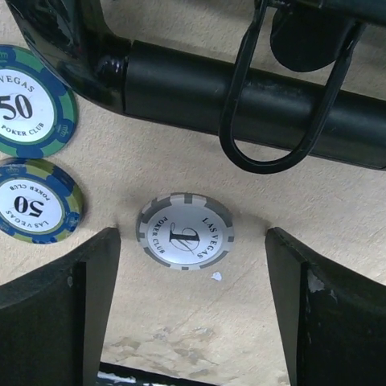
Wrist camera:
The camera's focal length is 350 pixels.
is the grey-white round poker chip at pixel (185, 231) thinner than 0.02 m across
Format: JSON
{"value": false}

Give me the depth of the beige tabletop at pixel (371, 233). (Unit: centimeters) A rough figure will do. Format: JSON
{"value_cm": 15}

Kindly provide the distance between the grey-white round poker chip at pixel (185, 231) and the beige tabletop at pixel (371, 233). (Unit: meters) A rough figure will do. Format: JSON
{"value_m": 0.08}

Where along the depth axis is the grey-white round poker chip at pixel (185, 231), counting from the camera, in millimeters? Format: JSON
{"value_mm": 146}

